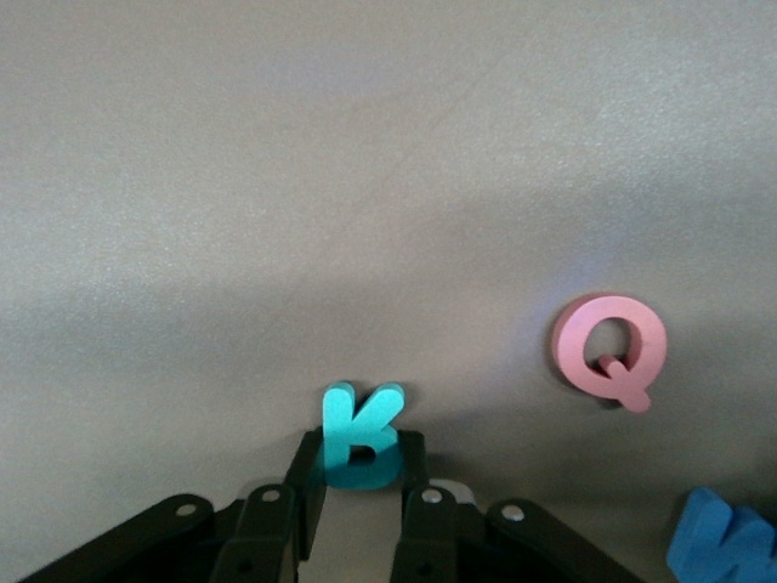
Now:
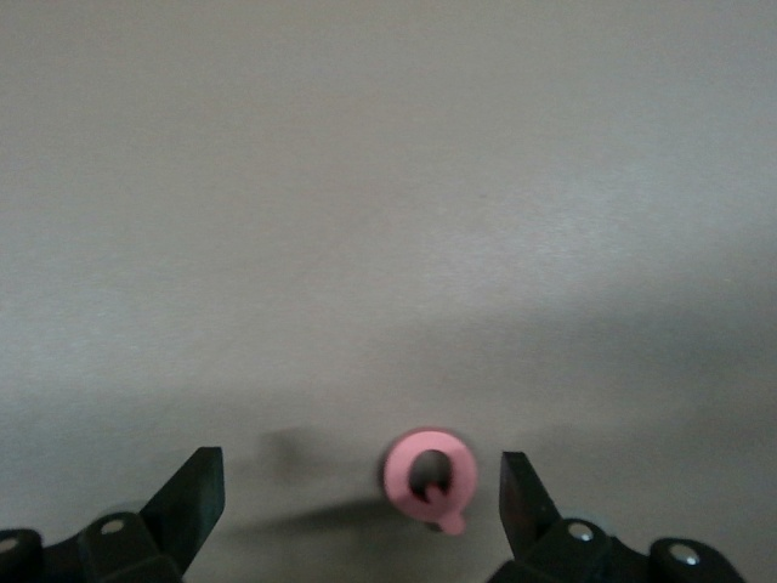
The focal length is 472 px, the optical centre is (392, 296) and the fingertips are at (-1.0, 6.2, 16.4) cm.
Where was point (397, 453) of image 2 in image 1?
[572, 321]
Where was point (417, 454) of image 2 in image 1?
[595, 323]
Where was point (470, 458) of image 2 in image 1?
[660, 326]
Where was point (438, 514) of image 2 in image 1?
[620, 389]
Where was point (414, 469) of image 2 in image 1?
[590, 341]
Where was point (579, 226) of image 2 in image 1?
out of view
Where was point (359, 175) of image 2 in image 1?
out of view
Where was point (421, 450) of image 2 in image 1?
[601, 317]
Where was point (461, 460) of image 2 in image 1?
[650, 329]
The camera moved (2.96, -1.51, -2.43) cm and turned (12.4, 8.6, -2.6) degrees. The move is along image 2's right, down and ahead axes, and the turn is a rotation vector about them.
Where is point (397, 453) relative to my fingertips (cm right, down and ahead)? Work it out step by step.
Match in image 1: (572, 321)
Lens distortion: small
With the camera's turn undone = (572, 321) rotated by (-12.4, -8.6, 2.6) degrees = (496, 430)
Parallax in x = 496 - 397 = 99 px
Pixels from centre = 496 - 392 = 104 px
Depth = (focal length * move right - pixels from centre * move ahead) / parallax = (472 * 2.96 - 104 * (-2.43)) / 99 = (1397.12 - (-252.72)) / 99 = 1649.84 / 99 = 16.7 cm
Right of the camera = (x - centre x) * depth / focal length = (397 - 392) * 16.7 / 472 = 0.2 cm
Down from the camera = (y - centre y) * depth / focal length = (453 - 296) * 16.7 / 472 = 5.6 cm
Offset = (right, down, depth) - fingertips = (0.2, 5.6, 16.7) - (-1.0, 6.2, 16.4) = (1.2, -0.6, 0.3) cm
Between the fingers? yes
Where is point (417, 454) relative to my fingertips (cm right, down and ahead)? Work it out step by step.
Match in image 1: (595, 323)
Lens distortion: small
With the camera's turn undone = (595, 323) rotated by (-12.4, -8.6, 2.6) degrees = (518, 432)
Parallax in x = 518 - 417 = 101 px
Pixels from centre = 518 - 392 = 126 px
Depth = (focal length * move right - pixels from centre * move ahead) / parallax = (472 * 2.96 - 126 * (-2.43)) / 101 = (1397.12 - (-306.18)) / 101 = 1703.3 / 101 = 16.9 cm
Right of the camera = (x - centre x) * depth / focal length = (417 - 392) * 16.9 / 472 = 0.9 cm
Down from the camera = (y - centre y) * depth / focal length = (454 - 296) * 16.9 / 472 = 5.7 cm
Offset = (right, down, depth) - fingertips = (0.9, 5.7, 16.9) - (-1.0, 6.2, 16.4) = (1.9, -0.5, 0.5) cm
Between the fingers? maybe
